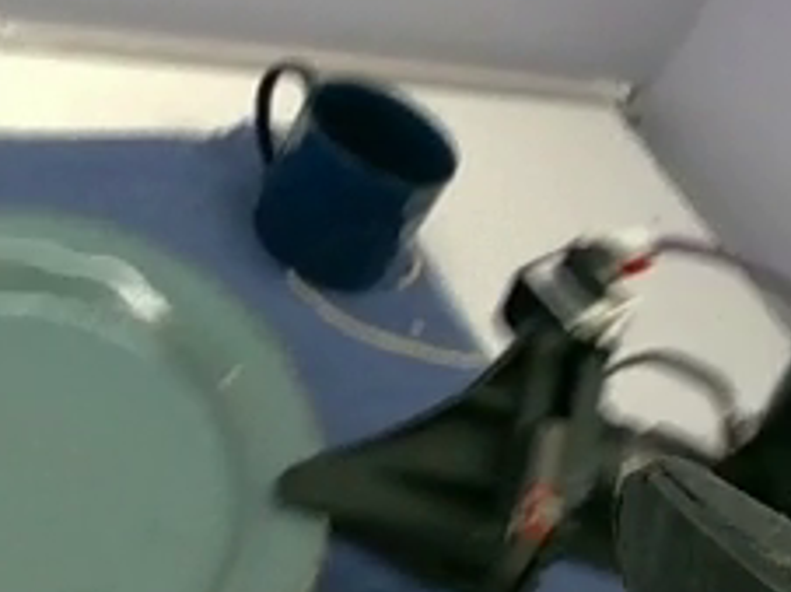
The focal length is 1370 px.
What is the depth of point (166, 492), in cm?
49.5
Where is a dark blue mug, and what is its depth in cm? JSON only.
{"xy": [362, 166], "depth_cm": 69.6}
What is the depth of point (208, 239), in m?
0.72
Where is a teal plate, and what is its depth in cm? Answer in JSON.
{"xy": [64, 415], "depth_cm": 50.6}
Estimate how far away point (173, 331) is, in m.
0.54
